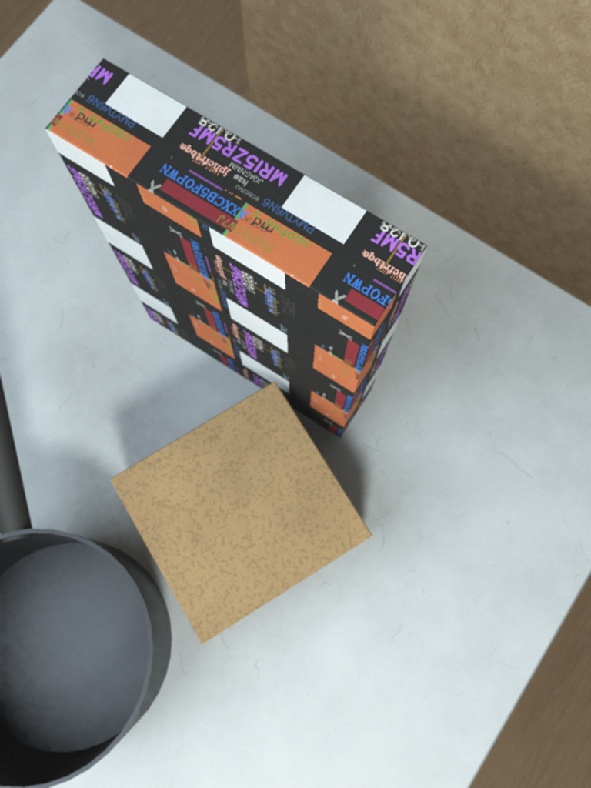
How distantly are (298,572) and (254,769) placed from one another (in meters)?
0.17

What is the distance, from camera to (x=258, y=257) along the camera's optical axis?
0.37 m

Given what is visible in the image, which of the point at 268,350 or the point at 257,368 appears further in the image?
the point at 257,368

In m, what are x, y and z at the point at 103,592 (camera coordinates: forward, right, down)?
(0.603, -0.156, 0.161)

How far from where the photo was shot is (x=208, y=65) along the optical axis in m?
1.63

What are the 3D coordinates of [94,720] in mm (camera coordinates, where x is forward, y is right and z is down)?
(579, -157, 255)

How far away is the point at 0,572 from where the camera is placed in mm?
599

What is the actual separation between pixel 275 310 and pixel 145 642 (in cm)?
31.7

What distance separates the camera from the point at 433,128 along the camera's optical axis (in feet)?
3.53

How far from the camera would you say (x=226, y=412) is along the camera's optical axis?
55.8 cm

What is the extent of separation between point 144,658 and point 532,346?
0.42m

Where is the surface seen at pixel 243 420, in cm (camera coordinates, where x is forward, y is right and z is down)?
(55.7, -3.9, 2.0)

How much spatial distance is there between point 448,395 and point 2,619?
0.41 meters

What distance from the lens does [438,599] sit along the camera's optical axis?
0.60m

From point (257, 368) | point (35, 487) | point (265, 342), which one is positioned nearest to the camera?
point (265, 342)

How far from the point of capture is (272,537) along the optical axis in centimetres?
53.6

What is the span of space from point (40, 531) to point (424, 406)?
32.8 cm

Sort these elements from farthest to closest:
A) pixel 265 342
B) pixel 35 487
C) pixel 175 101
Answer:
pixel 35 487 > pixel 265 342 > pixel 175 101

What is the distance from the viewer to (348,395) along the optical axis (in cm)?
49.8

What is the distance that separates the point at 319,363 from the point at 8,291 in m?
0.35

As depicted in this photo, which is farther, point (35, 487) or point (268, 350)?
point (35, 487)

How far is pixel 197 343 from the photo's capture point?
64.0 cm

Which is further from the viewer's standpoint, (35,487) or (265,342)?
(35,487)
